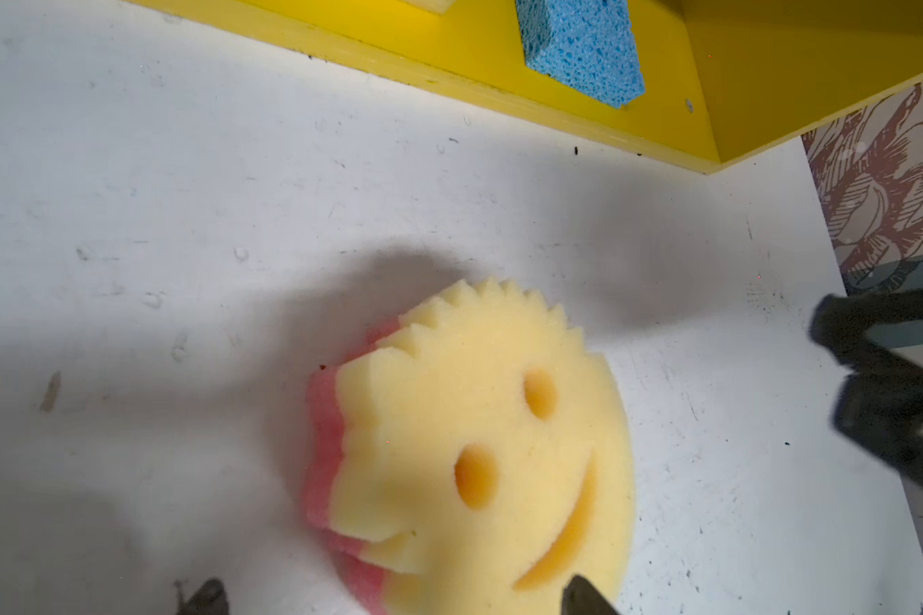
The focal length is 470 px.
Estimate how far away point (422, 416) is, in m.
0.117
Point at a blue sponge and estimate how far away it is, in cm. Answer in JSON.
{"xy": [572, 12], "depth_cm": 21.8}
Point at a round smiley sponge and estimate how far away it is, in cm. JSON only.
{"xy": [471, 484], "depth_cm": 12.7}
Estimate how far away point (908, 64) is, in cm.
25.3
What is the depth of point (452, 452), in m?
0.120
